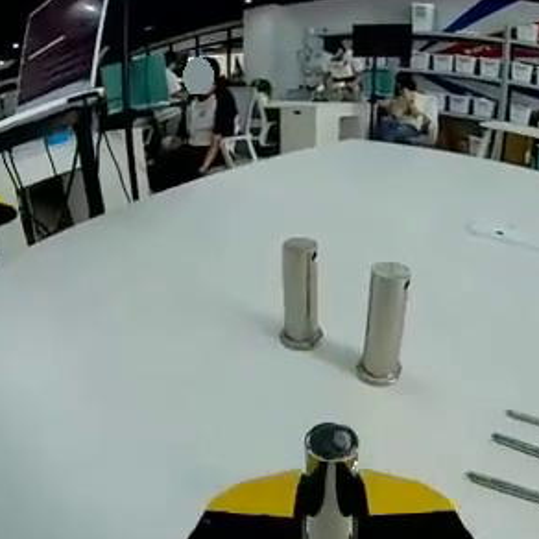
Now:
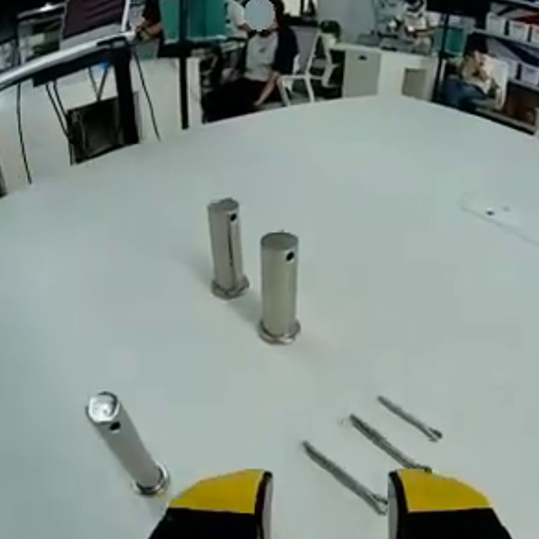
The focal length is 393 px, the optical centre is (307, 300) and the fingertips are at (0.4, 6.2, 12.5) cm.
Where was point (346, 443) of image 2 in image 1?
[498, 460]
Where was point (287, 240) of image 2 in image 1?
[399, 269]
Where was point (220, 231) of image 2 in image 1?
[296, 273]
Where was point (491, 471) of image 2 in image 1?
out of view
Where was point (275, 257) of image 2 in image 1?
[389, 287]
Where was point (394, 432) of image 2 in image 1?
[535, 438]
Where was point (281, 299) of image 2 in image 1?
[389, 335]
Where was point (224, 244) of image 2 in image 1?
[300, 288]
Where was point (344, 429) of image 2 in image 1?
[492, 448]
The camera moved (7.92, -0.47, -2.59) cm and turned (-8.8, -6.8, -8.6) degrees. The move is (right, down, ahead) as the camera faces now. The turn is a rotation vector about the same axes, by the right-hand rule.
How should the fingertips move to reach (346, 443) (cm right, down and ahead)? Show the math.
Same point in image 1: (498, 460)
Lens distortion: too large to triangulate
Depth: about 18.2 cm
Right of the camera: about 1.9 cm
Down from the camera: about 7.0 cm
Offset = (right, down, depth) - fingertips = (1.9, 7.0, 18.2) - (0.4, 6.2, 12.5) = (1.5, 0.8, 5.7) cm
Between the fingers? no
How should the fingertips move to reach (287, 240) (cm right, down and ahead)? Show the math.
Same point in image 1: (399, 269)
Lens distortion: small
Without the rotation = (399, 269) rotated by (8.8, 6.8, 8.6) degrees = (461, 224)
Shift in x = 461 - 287 = 174 px
Pixels from centre = 461 - 307 = 154 px
Depth = (focal length * move right - pixels from centre * move ahead) / shift = (393 * 7.92 - 154 * (-2.59)) / 174 = (3112.56 - (-398.86)) / 174 = 3511.42 / 174 = 20.2 cm
Right of the camera = (x - centre x) * depth / focal length = (287 - 307) * 20.2 / 393 = -1.0 cm
Down from the camera = (y - centre y) * depth / focal length = (240 - 300) * 20.2 / 393 = -3.1 cm
Offset = (right, down, depth) - fingertips = (-1.0, -3.1, 20.2) - (0.4, 6.2, 12.5) = (-1.4, -9.3, 7.7) cm
Between the fingers? no
